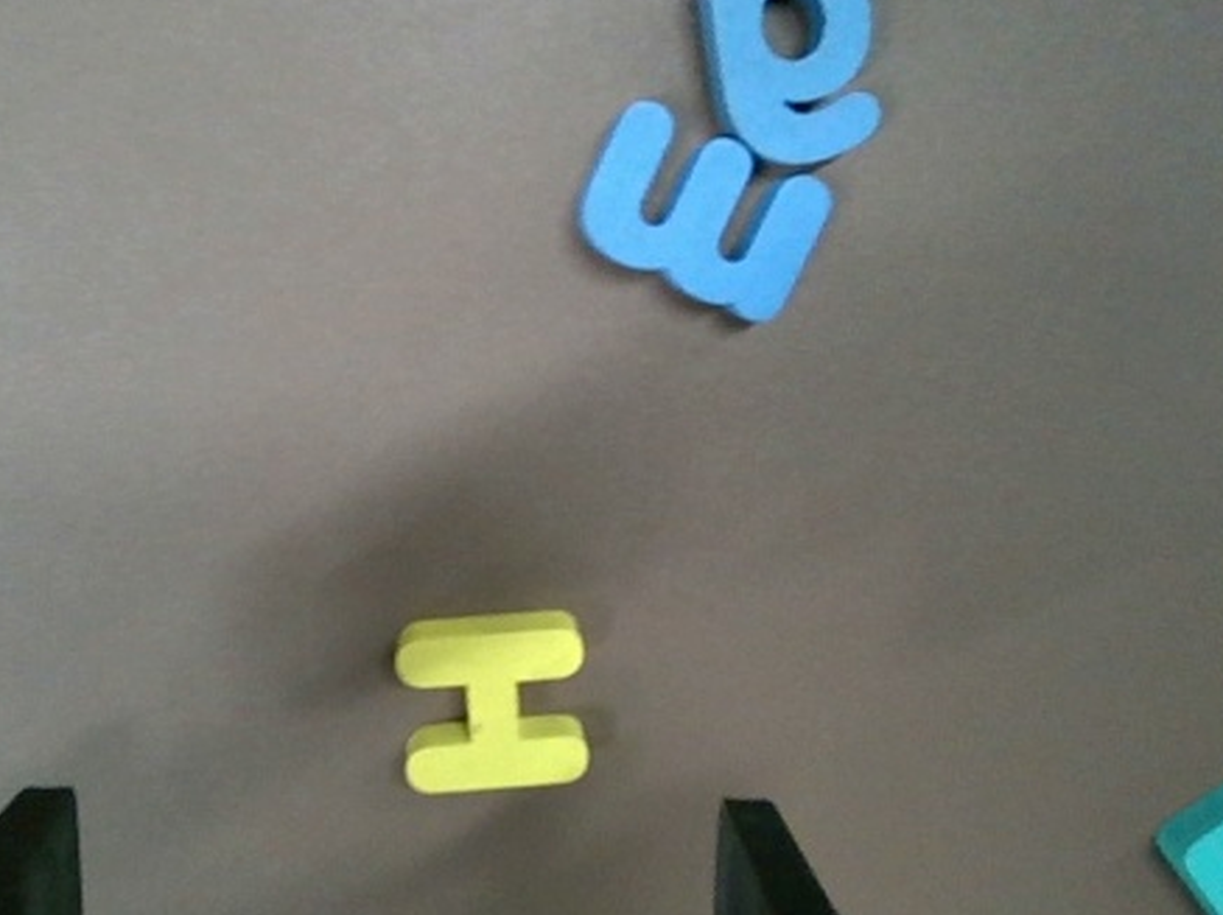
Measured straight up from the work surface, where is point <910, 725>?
approx. 0 mm

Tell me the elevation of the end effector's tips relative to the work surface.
approx. 32 mm

